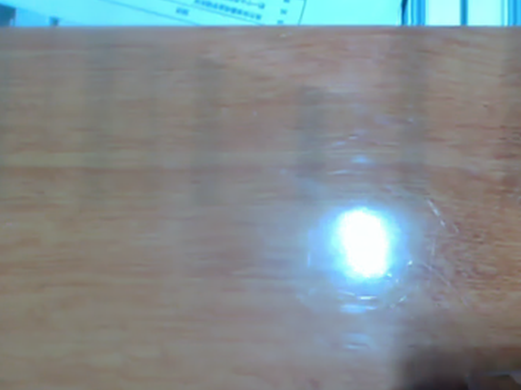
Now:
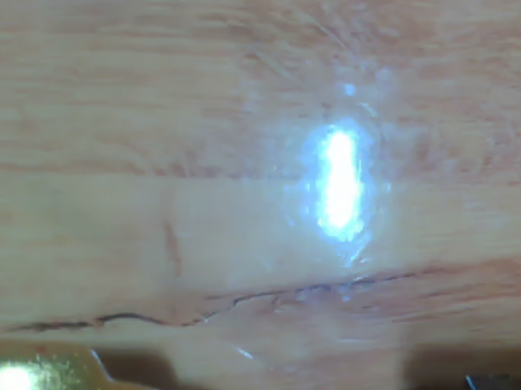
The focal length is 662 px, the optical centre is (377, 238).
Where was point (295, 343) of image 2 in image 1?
out of view
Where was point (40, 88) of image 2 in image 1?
[179, 328]
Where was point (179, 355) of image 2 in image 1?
out of view
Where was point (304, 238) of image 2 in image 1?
out of view
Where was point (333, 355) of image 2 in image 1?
out of view
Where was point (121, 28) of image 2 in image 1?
[250, 272]
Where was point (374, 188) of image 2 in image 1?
out of view
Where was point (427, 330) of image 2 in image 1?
out of view
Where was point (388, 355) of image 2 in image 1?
out of view
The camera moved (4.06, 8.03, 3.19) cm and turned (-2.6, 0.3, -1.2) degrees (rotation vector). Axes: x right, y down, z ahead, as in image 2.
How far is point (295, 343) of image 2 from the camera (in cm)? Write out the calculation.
In image 1: out of view, so can't triangulate
Estimated depth ≈ 24.7 cm
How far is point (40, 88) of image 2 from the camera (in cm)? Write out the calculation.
In image 1: (179, 328)
Lens distortion: small
Corrected for the turn = (179, 328) rotated by (2.6, -0.3, 1.2) degrees = (175, 294)
Disparity in y = 294 - 88 = 206 px
Pixels from centre = 294 - 238 = 56 px
Depth = (focal length * move down - pixels from centre * move ahead) / disparity = (662 * 8.03 - 56 * 3.19) / 206 = (5315.86 - 178.64) / 206 = 5137.22 / 206 = 24.9 cm
